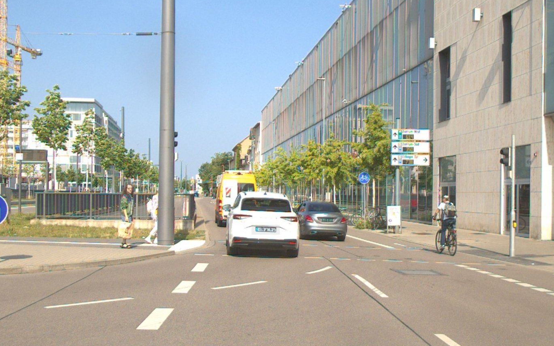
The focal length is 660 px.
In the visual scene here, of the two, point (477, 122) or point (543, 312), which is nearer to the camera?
point (543, 312)

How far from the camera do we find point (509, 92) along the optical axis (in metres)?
28.0

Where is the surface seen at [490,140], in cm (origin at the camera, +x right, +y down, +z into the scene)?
(960, -138, 2952)

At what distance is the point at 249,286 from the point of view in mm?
11786

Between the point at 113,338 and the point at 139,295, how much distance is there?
3035 millimetres

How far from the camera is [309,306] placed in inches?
379

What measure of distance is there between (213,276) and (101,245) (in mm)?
6872

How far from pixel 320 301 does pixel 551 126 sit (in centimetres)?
1823

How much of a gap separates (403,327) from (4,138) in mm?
20237

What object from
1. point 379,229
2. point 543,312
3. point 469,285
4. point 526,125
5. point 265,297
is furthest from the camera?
point 379,229

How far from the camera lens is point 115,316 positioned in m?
8.52

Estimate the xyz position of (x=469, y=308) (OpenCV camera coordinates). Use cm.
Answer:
(288, 194, 978)

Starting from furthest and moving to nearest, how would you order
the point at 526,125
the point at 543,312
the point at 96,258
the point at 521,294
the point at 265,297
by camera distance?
the point at 526,125 > the point at 96,258 > the point at 521,294 > the point at 265,297 > the point at 543,312

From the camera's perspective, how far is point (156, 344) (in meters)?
6.98

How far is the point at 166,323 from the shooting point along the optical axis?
318 inches

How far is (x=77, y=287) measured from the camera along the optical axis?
434 inches

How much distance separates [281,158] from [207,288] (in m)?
65.1

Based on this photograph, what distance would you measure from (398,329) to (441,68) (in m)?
29.8

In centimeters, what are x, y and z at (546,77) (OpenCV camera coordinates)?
(1027, -348, 2513)

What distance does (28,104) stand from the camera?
24.3 meters

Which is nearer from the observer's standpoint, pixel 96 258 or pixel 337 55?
pixel 96 258

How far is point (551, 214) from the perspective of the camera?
25125mm

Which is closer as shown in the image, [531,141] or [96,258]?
[96,258]
